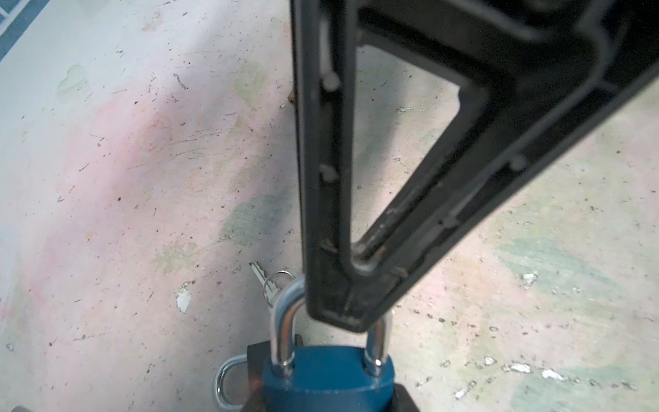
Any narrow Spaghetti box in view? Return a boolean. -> False
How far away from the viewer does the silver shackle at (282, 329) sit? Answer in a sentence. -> The distance between the lens and the silver shackle at (282, 329) is 8.1 centimetres.
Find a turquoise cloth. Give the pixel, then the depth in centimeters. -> I'd need a view that shows the turquoise cloth, and this one doesn't.
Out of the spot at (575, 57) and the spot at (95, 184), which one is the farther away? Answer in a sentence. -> In this photo, of the spot at (575, 57) and the spot at (95, 184), the more distant one is the spot at (95, 184).
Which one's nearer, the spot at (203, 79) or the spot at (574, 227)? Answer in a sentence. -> Weighing the spot at (203, 79) against the spot at (574, 227) for camera distance, the nearer is the spot at (574, 227).
